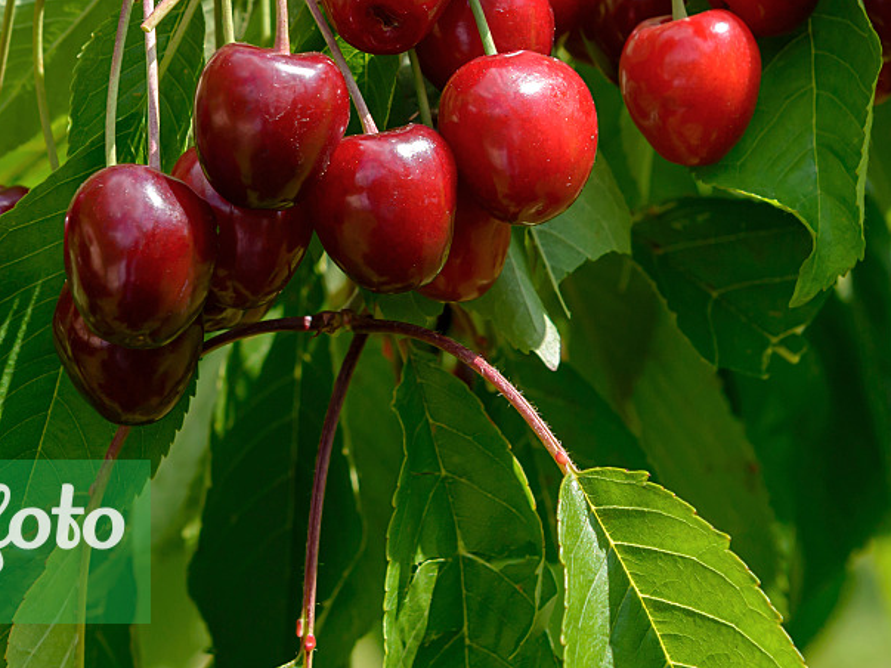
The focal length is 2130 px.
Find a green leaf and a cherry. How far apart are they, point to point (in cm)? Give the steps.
Green leaf: at (811, 132), depth ≈ 31.0 cm
Cherry: at (139, 254), depth ≈ 27.7 cm
Gap across the image ≈ 9.6 cm
Depth gap = 31.0 - 27.7 = 3.3 cm
Straight-line distance = sqrt(gap across the image^2 + depth gap^2) = sqrt(9.6^2 + 3.3^2) = 10.2 cm
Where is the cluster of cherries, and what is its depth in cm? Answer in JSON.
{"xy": [303, 124], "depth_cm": 28.1}
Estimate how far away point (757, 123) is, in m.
0.317
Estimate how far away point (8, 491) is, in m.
0.312
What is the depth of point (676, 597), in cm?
29.2
